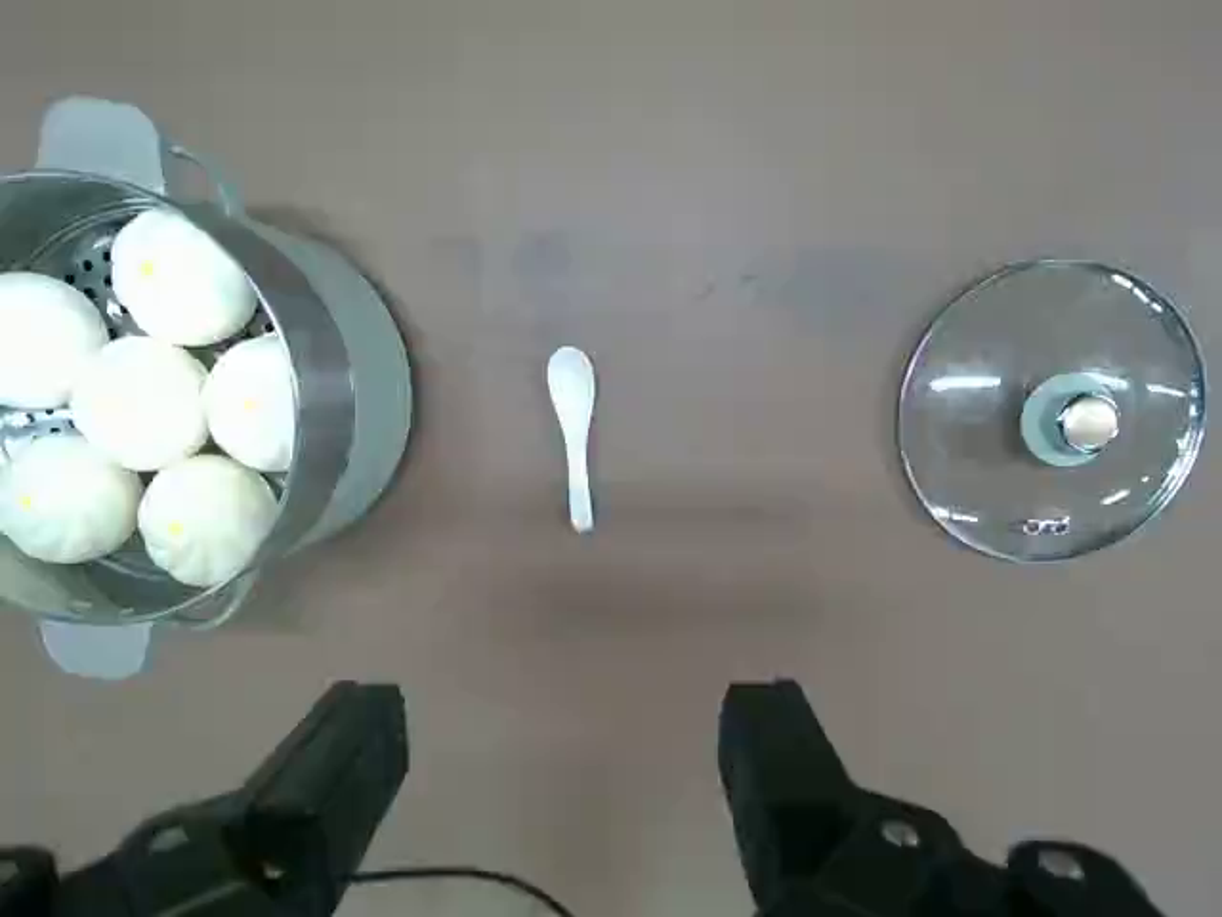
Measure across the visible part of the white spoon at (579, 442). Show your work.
True span ~ 14.5 cm
Edge pixels: (566, 346), (592, 526)
Span in pixels = sqrt((592 - 566)**2 + (526 - 346)**2) = 182 px
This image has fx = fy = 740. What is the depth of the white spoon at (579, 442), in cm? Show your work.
Distance = focal length * true span / span in pixels = 740 * 14.5 / 182 = 59.0 cm
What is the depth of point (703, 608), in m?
0.612
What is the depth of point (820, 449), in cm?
58.9
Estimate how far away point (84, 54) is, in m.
0.557
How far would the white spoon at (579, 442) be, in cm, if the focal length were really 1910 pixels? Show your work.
Distance = focal length * true span / span in pixels = 1910 * 14.5 / 182 = 152.2 cm
